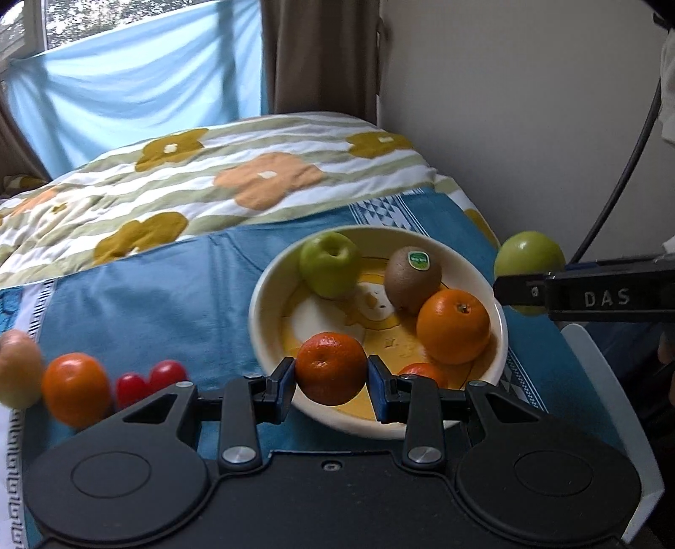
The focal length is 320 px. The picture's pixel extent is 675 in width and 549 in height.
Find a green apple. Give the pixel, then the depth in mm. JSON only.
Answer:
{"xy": [331, 263], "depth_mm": 246}

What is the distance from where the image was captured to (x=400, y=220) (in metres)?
0.368

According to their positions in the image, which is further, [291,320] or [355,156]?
[355,156]

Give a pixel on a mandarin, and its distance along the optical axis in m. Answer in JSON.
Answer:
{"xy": [331, 367], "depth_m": 0.133}

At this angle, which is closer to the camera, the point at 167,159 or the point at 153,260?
the point at 153,260

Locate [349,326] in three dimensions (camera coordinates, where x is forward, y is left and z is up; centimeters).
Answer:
(26.0, -1.5, -2.7)

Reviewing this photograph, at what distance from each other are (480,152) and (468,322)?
0.880 meters

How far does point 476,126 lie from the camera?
0.823 metres

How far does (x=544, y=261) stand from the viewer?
16.4 centimetres

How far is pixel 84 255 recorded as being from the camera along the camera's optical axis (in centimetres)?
60.6

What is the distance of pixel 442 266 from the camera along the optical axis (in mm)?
289

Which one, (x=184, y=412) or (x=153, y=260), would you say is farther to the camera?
(x=153, y=260)

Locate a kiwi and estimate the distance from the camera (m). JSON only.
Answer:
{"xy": [414, 278], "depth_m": 0.251}

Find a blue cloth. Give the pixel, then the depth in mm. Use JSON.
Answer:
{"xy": [147, 291], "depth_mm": 284}

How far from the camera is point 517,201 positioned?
78.7 centimetres

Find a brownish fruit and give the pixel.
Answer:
[16, 367]

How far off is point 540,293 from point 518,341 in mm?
145

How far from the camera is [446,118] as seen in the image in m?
0.934

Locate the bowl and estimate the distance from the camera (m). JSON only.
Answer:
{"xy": [270, 291], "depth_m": 0.253}

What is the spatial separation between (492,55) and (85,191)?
53.84 inches

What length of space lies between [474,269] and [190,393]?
256 mm

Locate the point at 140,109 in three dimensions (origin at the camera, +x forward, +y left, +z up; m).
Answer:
(1.091, 0.905, 0.864)

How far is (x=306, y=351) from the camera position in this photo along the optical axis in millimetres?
141
